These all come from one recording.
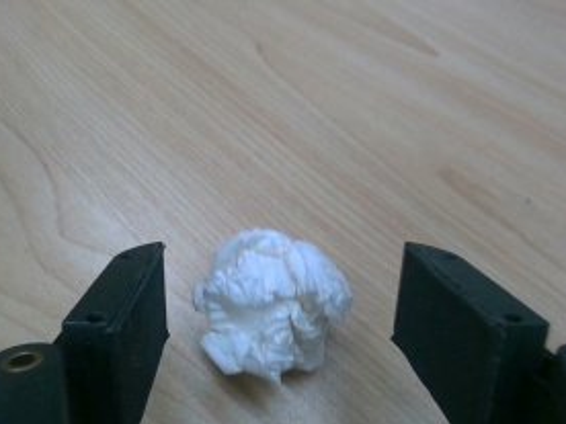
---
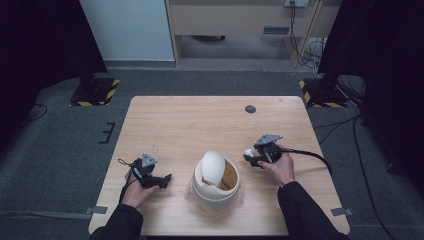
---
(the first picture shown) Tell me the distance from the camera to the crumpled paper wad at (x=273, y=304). 99 millimetres.
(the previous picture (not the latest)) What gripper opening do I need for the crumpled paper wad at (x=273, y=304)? 32 millimetres.
